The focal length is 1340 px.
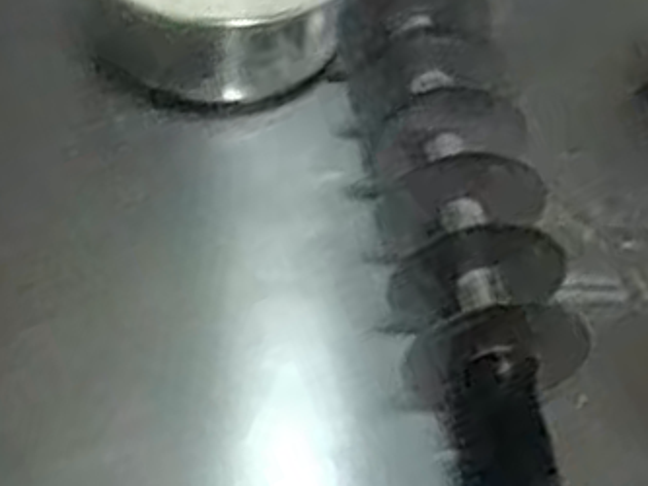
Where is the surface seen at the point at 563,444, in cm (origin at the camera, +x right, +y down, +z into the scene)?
(10.9, 9.2, 61.6)

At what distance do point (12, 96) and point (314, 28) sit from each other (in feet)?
0.70

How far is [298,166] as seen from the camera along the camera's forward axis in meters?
0.75

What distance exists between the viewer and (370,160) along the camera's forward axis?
0.71m

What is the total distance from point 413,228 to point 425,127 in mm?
70

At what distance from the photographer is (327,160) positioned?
0.74 metres

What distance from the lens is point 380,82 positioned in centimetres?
75.9

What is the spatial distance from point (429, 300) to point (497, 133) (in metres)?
0.11

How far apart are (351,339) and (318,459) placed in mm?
62

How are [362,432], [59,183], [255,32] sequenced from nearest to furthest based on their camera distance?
[362,432], [255,32], [59,183]

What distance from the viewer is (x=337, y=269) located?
0.69 m

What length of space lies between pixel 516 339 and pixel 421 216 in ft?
0.31

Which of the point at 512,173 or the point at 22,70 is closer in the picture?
the point at 512,173

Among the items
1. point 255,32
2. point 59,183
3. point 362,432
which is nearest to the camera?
point 362,432

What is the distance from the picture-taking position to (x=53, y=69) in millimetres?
846

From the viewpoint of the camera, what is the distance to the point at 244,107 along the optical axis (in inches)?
32.20

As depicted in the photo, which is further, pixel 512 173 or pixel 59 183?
pixel 59 183

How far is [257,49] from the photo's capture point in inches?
29.60

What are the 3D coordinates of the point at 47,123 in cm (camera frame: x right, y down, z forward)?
(-17.5, -7.6, 84.0)

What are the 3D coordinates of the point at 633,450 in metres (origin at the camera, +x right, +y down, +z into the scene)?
(0.147, 0.099, 0.643)

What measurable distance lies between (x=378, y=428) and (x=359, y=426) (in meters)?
0.01

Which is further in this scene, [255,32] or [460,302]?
[255,32]

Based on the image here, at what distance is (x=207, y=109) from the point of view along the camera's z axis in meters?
0.83
